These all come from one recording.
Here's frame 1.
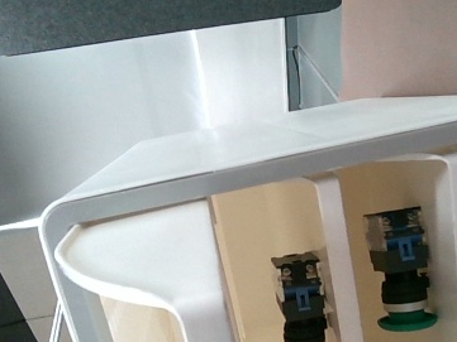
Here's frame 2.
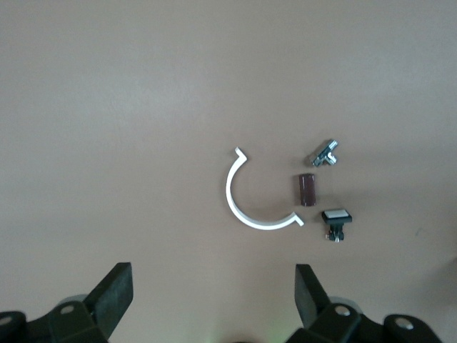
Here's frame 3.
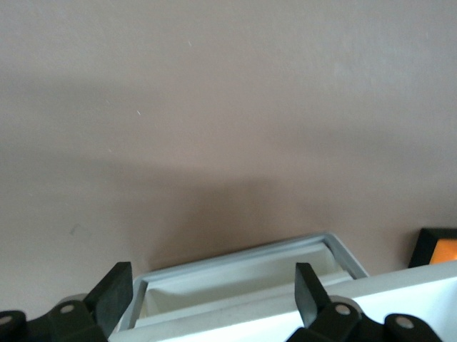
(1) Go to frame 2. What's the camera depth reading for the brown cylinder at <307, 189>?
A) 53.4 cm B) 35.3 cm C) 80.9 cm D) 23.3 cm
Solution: A
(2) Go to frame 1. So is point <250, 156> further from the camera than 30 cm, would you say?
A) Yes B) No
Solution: B
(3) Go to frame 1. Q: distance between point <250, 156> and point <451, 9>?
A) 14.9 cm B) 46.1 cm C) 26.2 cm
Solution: C
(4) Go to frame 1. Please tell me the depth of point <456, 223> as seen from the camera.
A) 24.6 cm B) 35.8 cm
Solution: A
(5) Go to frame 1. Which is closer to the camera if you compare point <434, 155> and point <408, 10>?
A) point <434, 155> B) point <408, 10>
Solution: A
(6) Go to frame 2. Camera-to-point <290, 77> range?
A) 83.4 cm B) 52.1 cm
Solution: B
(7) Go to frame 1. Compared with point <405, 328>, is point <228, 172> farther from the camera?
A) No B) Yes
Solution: A
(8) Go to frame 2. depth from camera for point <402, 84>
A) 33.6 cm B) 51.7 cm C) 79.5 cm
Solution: B
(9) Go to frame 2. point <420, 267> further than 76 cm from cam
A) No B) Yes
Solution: A
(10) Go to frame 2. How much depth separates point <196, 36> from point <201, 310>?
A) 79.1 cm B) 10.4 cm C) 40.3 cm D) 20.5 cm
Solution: B
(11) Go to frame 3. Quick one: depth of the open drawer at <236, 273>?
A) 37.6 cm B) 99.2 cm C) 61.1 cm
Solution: A
